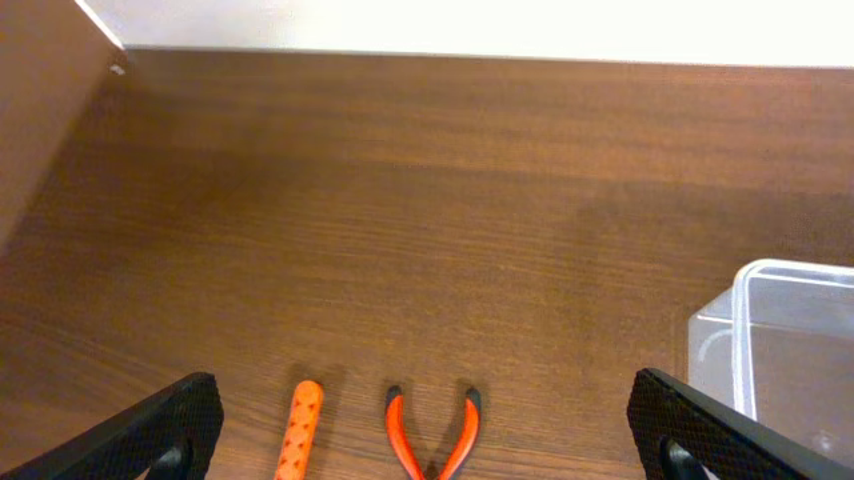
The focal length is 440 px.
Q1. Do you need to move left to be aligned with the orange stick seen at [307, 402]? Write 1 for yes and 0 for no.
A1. 1

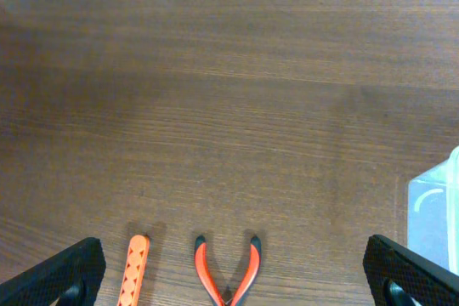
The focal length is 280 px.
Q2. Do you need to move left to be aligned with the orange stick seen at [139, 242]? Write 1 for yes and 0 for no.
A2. 1

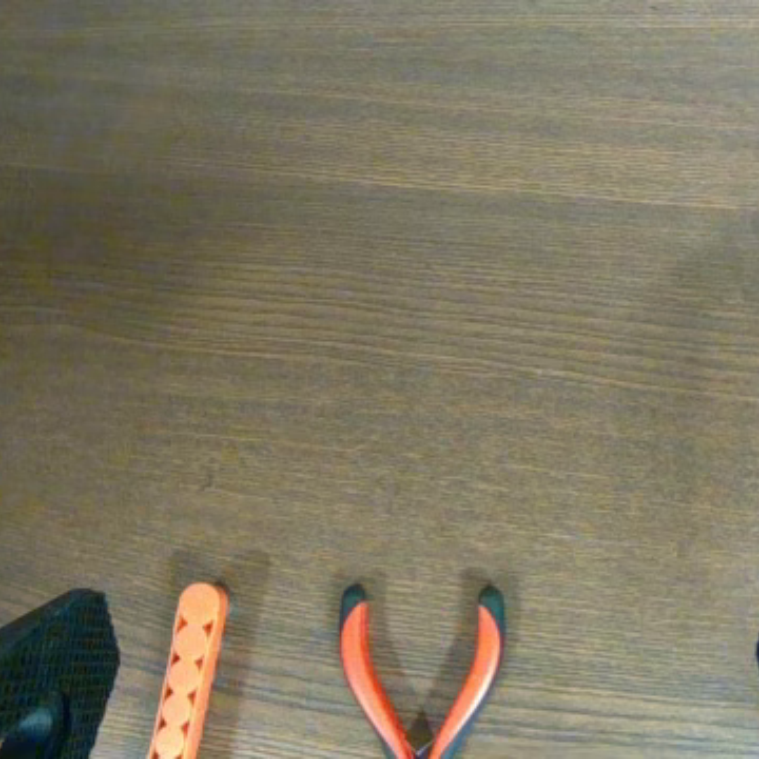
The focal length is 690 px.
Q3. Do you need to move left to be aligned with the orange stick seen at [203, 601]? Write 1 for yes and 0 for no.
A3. 1

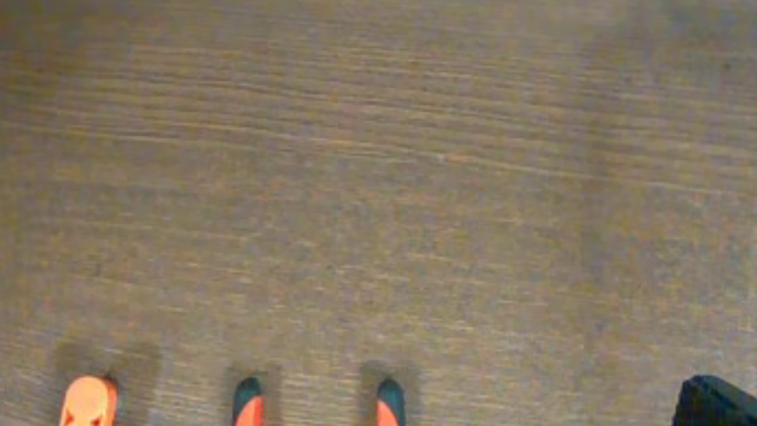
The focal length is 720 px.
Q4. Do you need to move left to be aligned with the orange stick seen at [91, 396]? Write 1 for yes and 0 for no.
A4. 1

